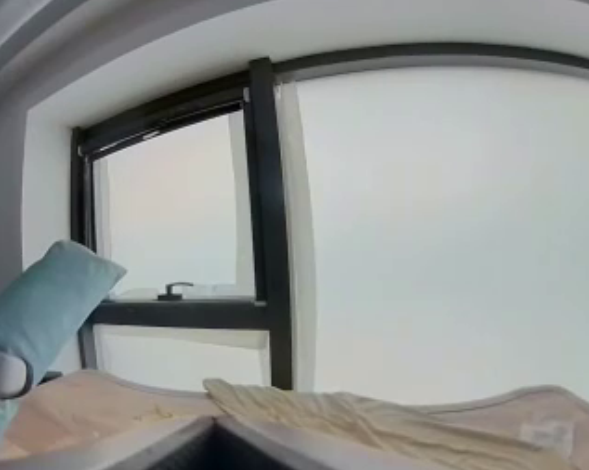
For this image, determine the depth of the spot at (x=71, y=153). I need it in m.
around 1.043 meters

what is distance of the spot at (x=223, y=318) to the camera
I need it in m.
around 0.931 meters

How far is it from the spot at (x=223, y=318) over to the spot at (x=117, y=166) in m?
around 0.858 meters

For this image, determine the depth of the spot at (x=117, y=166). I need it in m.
around 1.113 meters

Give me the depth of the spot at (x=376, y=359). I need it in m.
around 0.921 meters

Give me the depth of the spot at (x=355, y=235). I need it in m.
around 0.972 meters

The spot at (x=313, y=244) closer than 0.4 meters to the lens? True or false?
false

